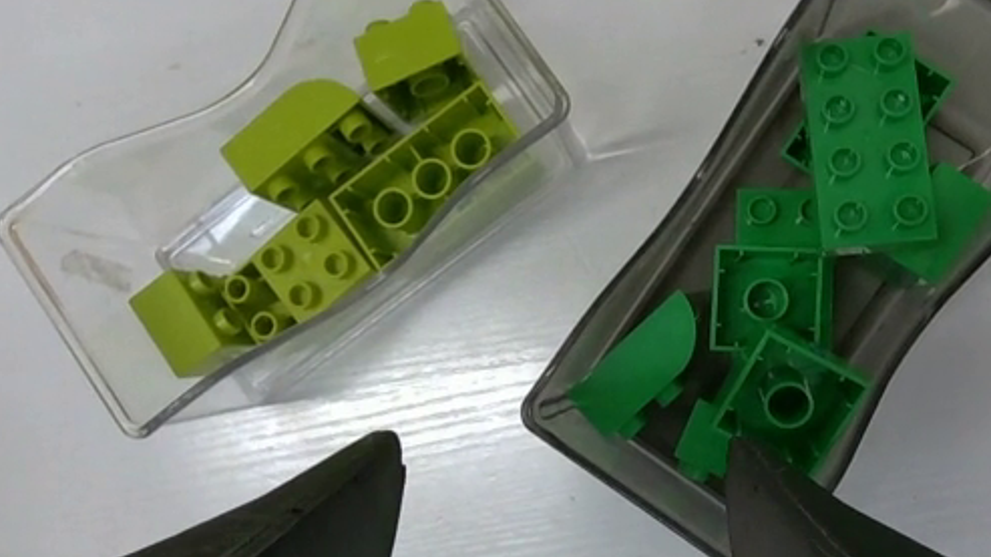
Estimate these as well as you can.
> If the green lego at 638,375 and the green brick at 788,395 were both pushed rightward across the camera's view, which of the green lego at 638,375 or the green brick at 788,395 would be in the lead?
The green brick.
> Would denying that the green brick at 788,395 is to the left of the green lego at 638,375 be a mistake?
No.
